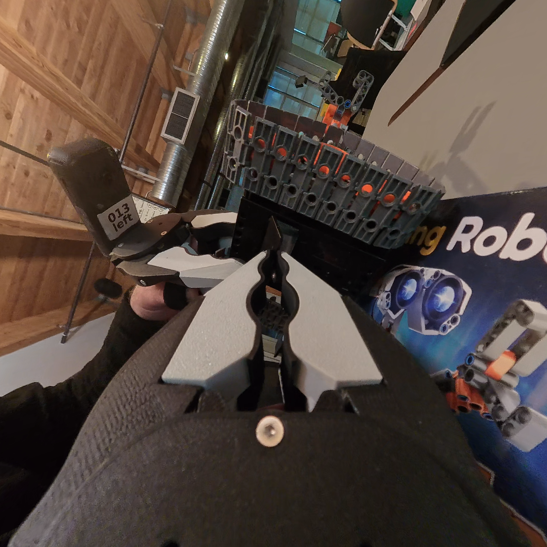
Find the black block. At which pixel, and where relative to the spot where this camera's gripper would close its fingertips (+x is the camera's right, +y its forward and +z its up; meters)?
[319, 251], offset (0.032, 0.007, 0.000)

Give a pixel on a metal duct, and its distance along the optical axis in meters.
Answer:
[192, 103], 3.126 meters

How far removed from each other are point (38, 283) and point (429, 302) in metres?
3.869

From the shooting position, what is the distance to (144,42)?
9.222 feet

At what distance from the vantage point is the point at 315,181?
4.89 inches

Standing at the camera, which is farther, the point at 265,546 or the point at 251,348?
the point at 251,348

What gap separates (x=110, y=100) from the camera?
9.239ft

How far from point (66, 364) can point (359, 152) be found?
3266 mm

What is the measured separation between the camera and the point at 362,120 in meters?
4.453

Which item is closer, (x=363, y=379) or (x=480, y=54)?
(x=363, y=379)

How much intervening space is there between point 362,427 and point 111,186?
24.0 cm

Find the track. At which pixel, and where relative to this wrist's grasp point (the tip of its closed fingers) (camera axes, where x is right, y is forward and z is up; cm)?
(325, 177), offset (2.7, -3.2, 3.5)

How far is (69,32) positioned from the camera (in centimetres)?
213.7

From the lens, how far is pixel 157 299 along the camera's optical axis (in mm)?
215

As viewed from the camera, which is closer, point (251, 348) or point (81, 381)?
point (251, 348)

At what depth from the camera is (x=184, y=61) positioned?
3.746 metres

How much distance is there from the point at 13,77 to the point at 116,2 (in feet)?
4.629

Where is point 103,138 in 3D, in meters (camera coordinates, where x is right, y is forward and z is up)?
(-2.137, 2.882, 1.694)

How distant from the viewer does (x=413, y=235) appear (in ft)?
0.501

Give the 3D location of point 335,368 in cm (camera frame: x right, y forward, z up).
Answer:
(1.8, 6.7, -2.8)
